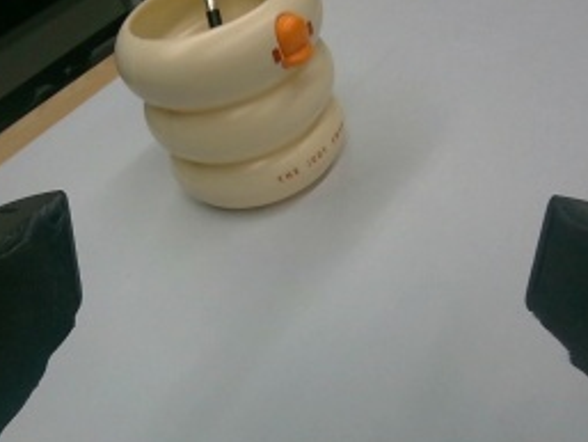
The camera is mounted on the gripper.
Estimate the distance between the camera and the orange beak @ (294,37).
0.210 meters

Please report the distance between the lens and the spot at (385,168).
0.269 meters

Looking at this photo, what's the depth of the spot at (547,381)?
0.175 meters

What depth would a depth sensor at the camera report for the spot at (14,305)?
0.073 meters

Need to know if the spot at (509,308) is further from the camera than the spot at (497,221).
no

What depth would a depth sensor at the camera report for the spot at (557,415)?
0.166 meters

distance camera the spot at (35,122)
0.453 meters

